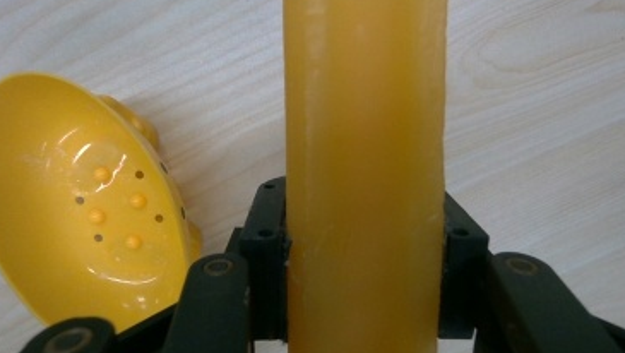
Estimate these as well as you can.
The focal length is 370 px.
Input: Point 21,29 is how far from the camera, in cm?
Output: 18.7 cm
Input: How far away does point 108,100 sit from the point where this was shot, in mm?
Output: 153 mm
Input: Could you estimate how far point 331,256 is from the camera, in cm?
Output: 7.2 cm
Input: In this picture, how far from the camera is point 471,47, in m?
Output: 0.210 m
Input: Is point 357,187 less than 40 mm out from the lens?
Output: nope
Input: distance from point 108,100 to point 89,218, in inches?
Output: 2.5 in
